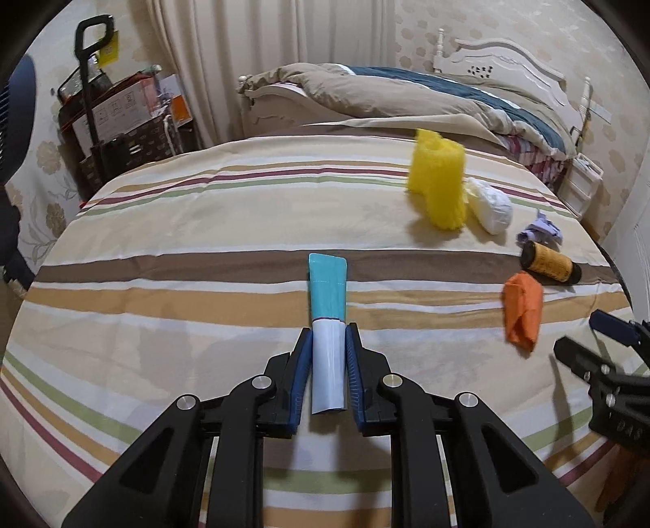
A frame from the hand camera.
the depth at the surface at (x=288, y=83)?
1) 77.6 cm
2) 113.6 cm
1) 77.6 cm
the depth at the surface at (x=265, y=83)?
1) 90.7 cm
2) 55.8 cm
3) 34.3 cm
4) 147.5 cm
1) 90.7 cm
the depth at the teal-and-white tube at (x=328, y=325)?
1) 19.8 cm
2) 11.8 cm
2) 11.8 cm
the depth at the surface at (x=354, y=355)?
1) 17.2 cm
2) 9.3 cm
2) 9.3 cm
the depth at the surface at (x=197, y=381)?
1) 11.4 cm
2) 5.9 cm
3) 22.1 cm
1) 11.4 cm
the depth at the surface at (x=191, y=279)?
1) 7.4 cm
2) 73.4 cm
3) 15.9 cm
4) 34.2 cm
3) 15.9 cm
